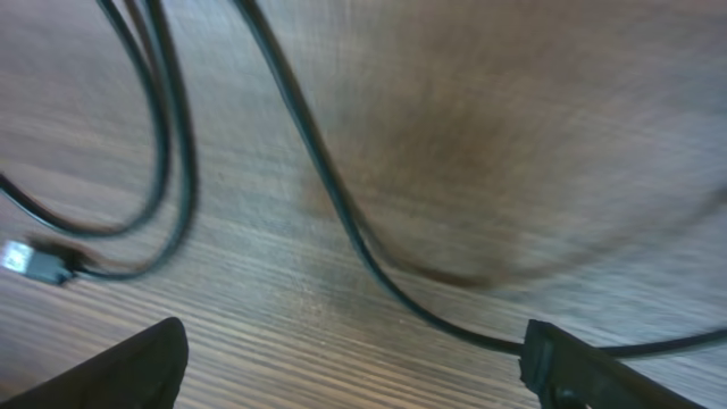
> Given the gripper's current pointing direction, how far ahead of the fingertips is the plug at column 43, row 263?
2.4 in
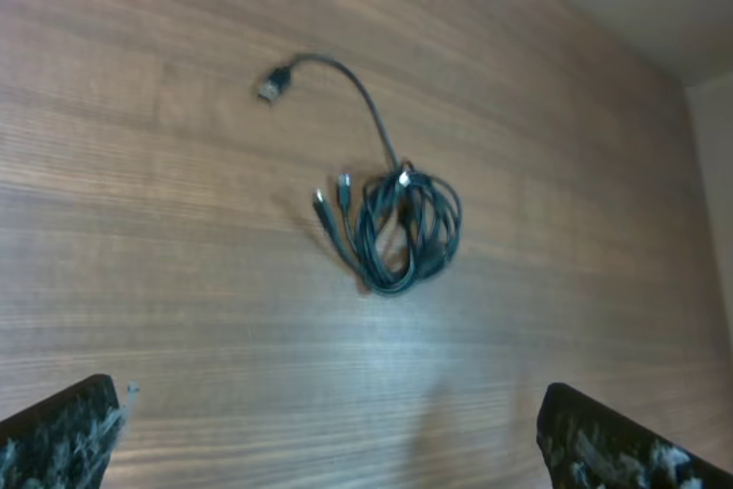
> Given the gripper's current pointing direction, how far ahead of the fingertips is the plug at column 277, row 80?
10.8 in
